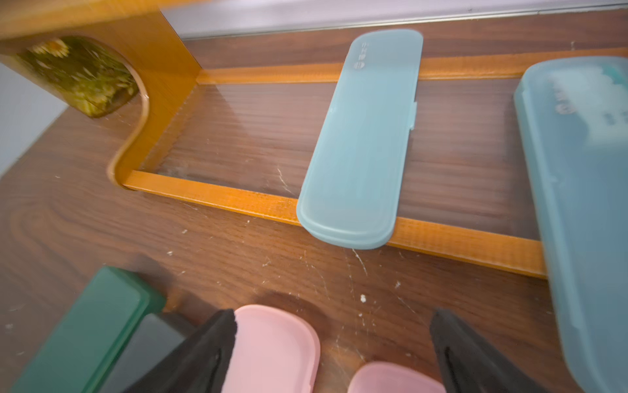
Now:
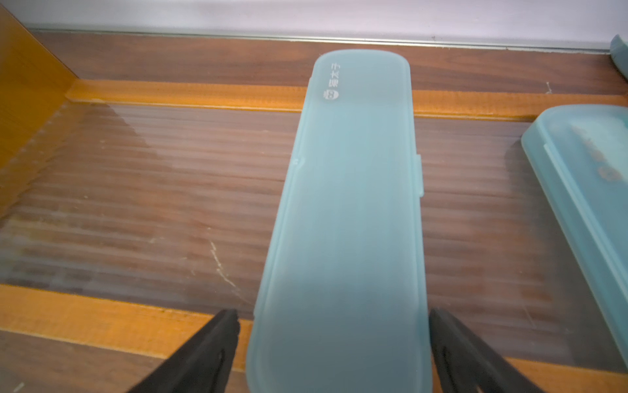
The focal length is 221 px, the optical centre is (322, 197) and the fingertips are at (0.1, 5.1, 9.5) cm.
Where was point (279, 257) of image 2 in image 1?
[316, 162]
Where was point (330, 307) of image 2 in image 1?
[343, 186]
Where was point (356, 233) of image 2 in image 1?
[364, 150]
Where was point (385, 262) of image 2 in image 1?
[380, 165]
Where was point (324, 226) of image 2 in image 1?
[345, 146]
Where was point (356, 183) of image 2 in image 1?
[368, 121]
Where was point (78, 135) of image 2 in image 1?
[203, 104]
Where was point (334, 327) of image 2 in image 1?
[343, 196]
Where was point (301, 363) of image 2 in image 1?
[323, 210]
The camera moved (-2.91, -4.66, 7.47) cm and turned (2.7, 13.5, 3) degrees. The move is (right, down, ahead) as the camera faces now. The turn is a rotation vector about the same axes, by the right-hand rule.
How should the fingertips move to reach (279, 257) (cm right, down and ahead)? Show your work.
In image 1: (316, 162)
Lens distortion: small, but non-square pixels can throw off triangulation
Depth ≈ 10.9 cm
Right of the camera ≈ -2.1 cm
Down from the camera ≈ 2.8 cm
Offset = (right, down, depth) - fingertips = (-2.1, 2.8, 10.9) - (0.1, 5.1, 9.5) = (-2.2, -2.3, 1.4) cm
Would the fingertips close on that exact spot? no
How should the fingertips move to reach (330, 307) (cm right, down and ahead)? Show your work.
In image 1: (343, 186)
Lens distortion: small, but non-square pixels can throw off triangulation
Depth ≈ 9.5 cm
Right of the camera ≈ 0.3 cm
Down from the camera ≈ 4.4 cm
Offset = (right, down, depth) - fingertips = (0.3, 4.4, 9.5) - (0.1, 5.1, 9.5) = (0.2, -0.7, 0.0) cm
Would the fingertips close on that exact spot? yes
